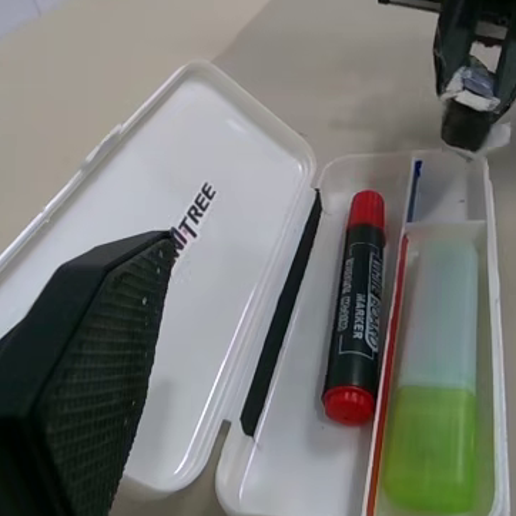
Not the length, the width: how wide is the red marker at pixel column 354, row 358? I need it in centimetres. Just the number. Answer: 1.8
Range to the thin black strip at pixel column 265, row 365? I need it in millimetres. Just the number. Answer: 229
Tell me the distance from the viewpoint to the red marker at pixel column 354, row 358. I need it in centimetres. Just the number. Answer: 21.2
